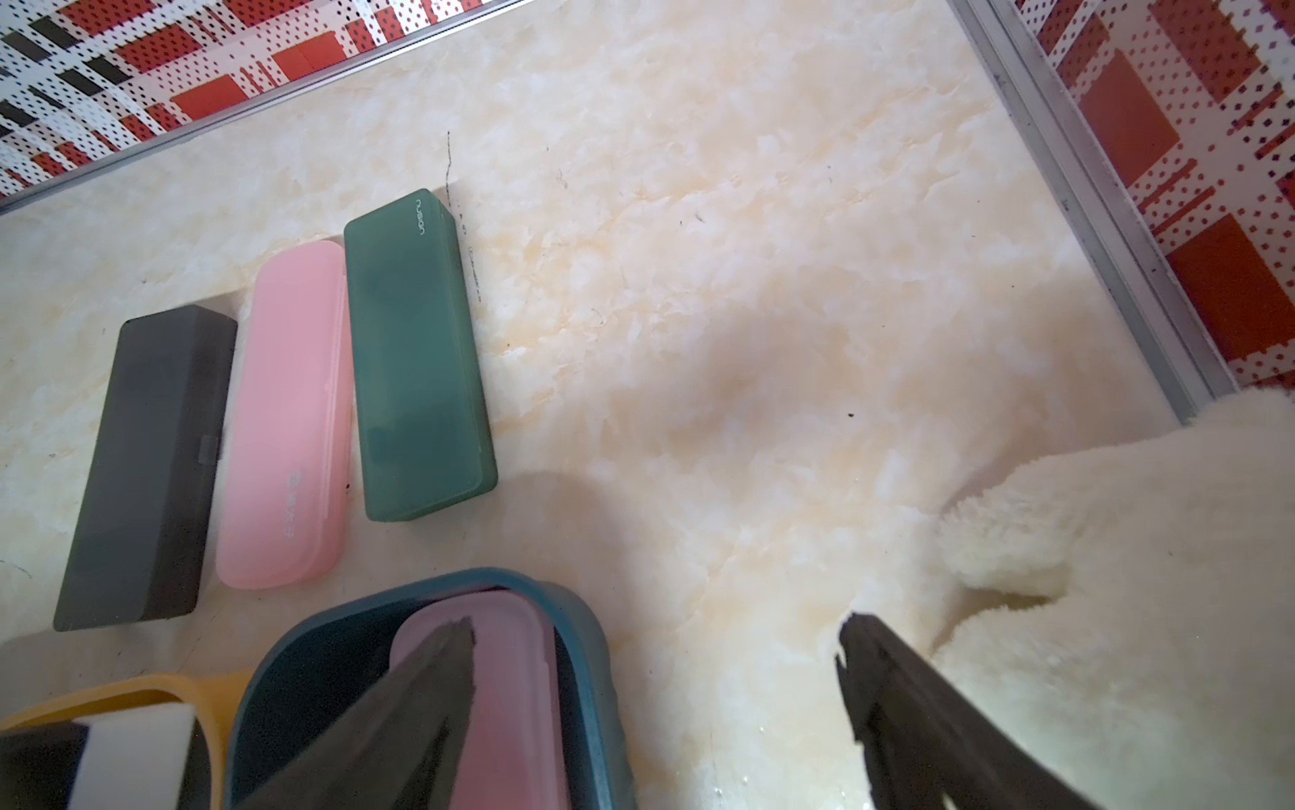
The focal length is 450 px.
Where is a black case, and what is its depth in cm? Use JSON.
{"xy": [150, 464], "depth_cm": 30.4}
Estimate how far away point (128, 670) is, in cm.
29.6
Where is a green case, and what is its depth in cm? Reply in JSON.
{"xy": [417, 357], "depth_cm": 28.6}
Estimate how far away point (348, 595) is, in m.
0.280
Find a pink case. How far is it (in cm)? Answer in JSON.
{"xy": [286, 414], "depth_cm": 30.5}
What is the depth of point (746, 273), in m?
0.281
